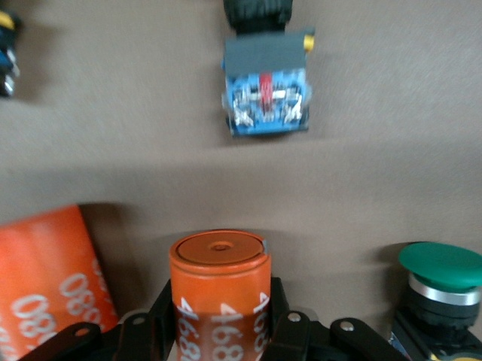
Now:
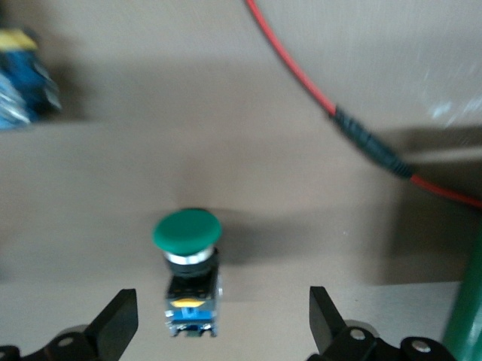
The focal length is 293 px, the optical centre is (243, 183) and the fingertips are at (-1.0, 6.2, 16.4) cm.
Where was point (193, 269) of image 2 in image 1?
[470, 314]
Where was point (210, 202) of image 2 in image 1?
[443, 236]
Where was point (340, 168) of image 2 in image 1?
out of view
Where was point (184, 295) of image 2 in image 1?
[462, 353]
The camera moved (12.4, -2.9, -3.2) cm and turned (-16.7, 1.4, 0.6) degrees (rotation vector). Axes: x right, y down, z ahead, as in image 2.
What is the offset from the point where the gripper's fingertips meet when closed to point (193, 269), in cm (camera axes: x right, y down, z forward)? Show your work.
Same point in image 1: (470, 314)
Lens distortion: small
Corrected for the turn = (470, 314) rotated by (16.7, -1.4, -0.6) degrees = (443, 218)
Disparity in x = 443 - 193 = 250 px
Pixels from centre = 443 - 243 = 200 px
Depth = (focal length × move right - pixels from centre × move ahead) / disparity = (293 × 12.4 - 200 × (-3.2)) / 250 = (3633.2 - (-640)) / 250 = 4273.2 / 250 = 17.1 cm
Right of the camera = (x - centre x) × depth / focal length = (193 - 243) × 17.1 / 293 = -2.9 cm
Down from the camera = (y - centre y) × depth / focal length = (269 - 183) × 17.1 / 293 = 5.0 cm
Offset = (right, down, depth) - fingertips = (-2.9, 5.0, 17.1) - (-1.0, 6.2, 16.4) = (-1.9, -1.2, 0.7) cm
Is that point where the fingertips would close? maybe
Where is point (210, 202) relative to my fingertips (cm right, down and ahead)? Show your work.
Same point in image 1: (443, 236)
Lens distortion: small
Corrected for the turn = (443, 236) rotated by (16.7, -1.4, -0.6) degrees = (431, 148)
Disparity in x = 431 - 210 = 221 px
Pixels from centre = 431 - 243 = 188 px
Depth = (focal length × move right - pixels from centre × move ahead) / disparity = (293 × 12.4 - 188 × (-3.2)) / 221 = (3633.2 - (-601.6)) / 221 = 4234.8 / 221 = 19.2 cm
Right of the camera = (x - centre x) × depth / focal length = (210 - 243) × 19.2 / 293 = -2.2 cm
Down from the camera = (y - centre y) × depth / focal length = (202 - 183) × 19.2 / 293 = 1.2 cm
Offset = (right, down, depth) - fingertips = (-2.2, 1.2, 19.2) - (-1.0, 6.2, 16.4) = (-1.2, -5.0, 2.8) cm
Is that point where the fingertips would close? no
